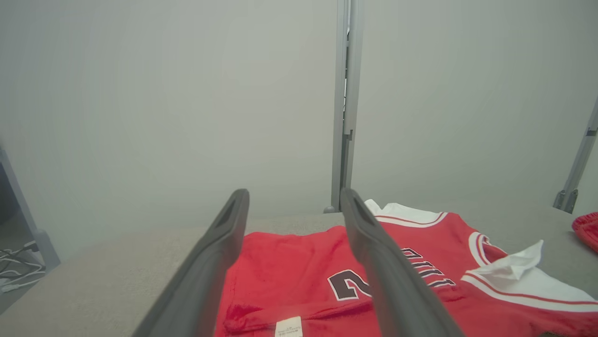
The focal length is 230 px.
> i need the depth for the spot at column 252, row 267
I'd say 328 millimetres.
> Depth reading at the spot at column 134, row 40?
Looks like 488 millimetres.
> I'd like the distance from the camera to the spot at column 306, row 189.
I'd say 710 millimetres.
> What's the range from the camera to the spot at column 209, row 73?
Roughly 546 millimetres.
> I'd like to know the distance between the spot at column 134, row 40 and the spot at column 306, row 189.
~562 millimetres
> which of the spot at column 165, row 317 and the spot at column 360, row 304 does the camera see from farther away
Looks like the spot at column 360, row 304.
